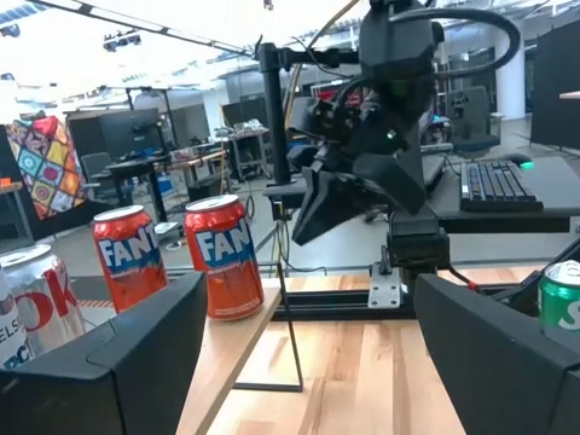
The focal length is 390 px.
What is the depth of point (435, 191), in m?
1.046
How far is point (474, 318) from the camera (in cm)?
7.9
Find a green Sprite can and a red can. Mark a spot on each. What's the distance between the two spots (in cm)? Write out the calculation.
Green Sprite can: pixel (575, 290), depth ≈ 40.4 cm
Red can: pixel (220, 243), depth ≈ 38.5 cm
Gap across the image ≈ 37.1 cm
Depth gap = 40.4 − 38.5 = 1.9 cm
Total distance = √(gap across the image² + depth gap²) = √(37.1² + 1.9²) = 37.1 cm
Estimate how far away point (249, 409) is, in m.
0.485
